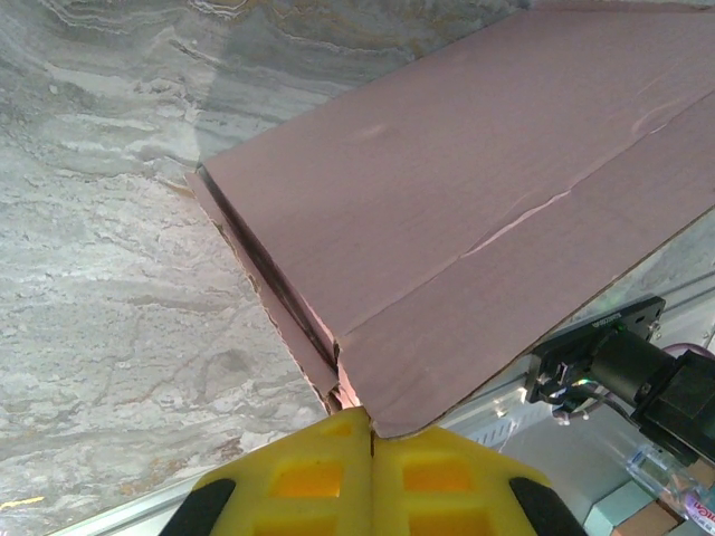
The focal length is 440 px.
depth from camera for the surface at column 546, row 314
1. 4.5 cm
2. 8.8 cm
2. 8.8 cm

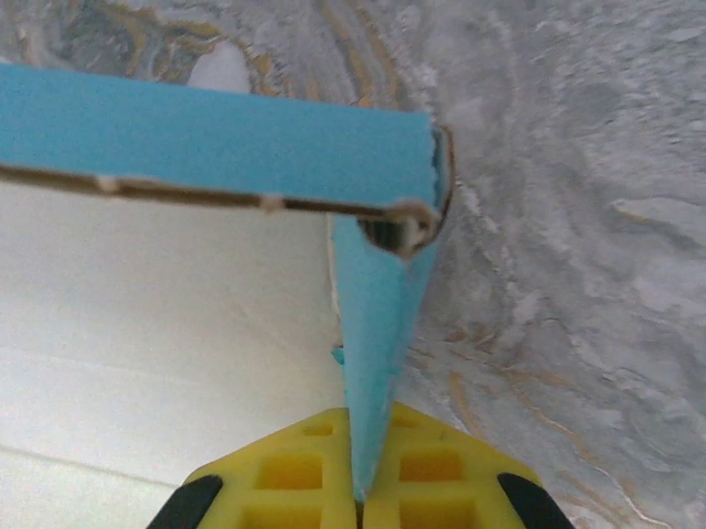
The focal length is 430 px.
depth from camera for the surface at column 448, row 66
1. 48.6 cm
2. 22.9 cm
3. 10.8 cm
3. 10.8 cm

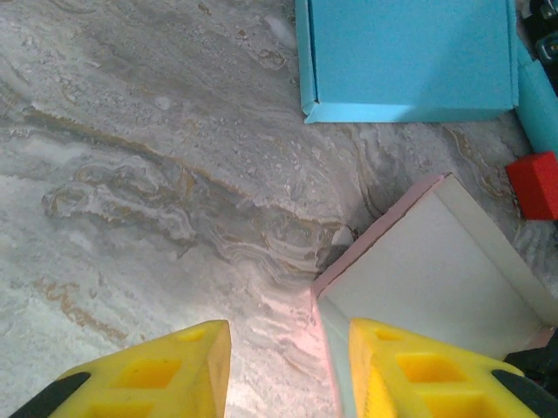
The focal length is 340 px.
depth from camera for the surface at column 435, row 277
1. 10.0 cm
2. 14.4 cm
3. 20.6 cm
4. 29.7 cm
4. 29.7 cm

